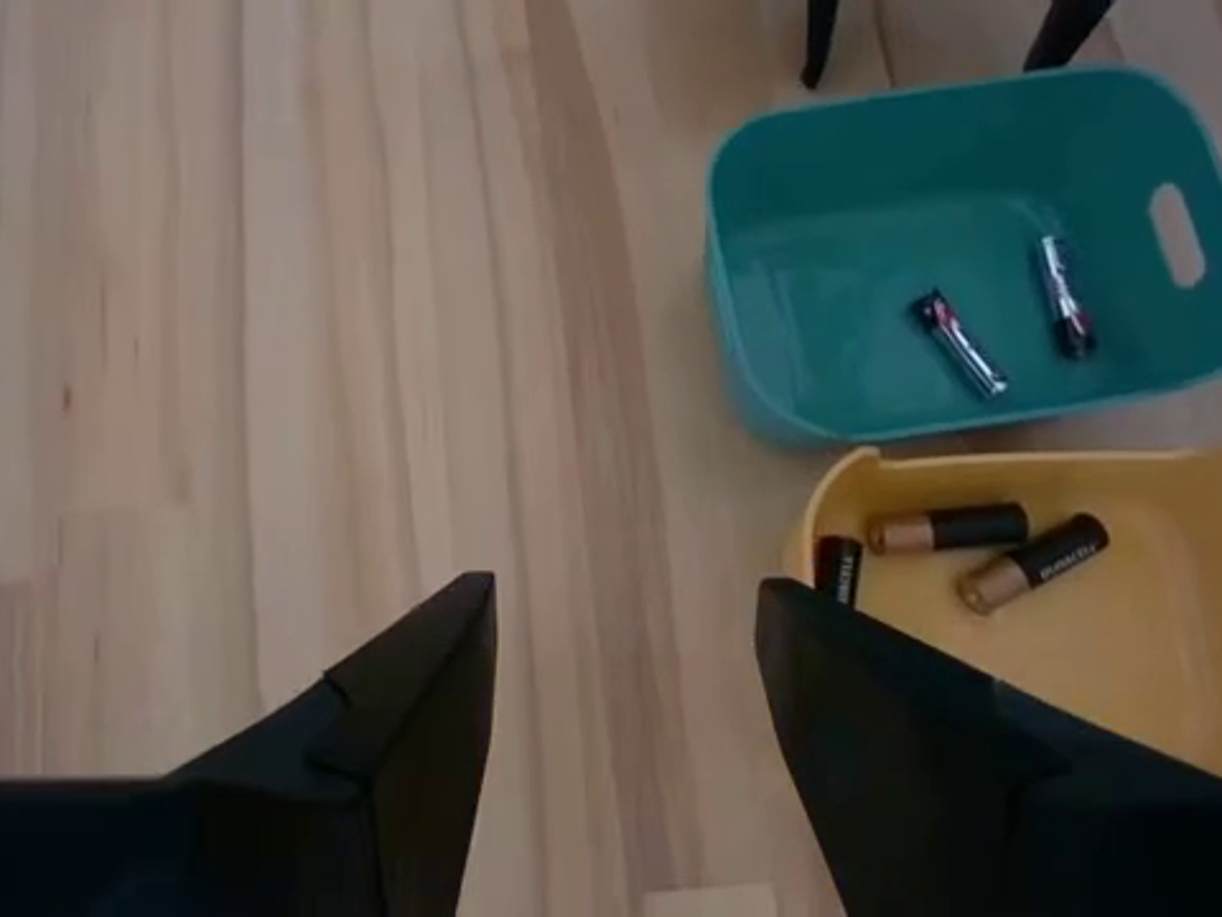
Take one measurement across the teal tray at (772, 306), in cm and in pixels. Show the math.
True span ≈ 11.1 cm
Opposite edges: (955, 88), (1005, 421)
Span in pixels = √((1005 − 955)² + (421 − 88)²) = 337 px
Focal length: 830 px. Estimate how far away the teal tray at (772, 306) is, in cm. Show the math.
Depth = focal length × true span / span in pixels = 830 × 11.1 / 337 = 27.3 cm
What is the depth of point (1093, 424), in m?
0.289
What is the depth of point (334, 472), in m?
0.289
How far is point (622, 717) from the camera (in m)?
0.270
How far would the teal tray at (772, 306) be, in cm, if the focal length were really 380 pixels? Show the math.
Depth = focal length × true span / span in pixels = 380 × 11.1 / 337 = 12.5 cm
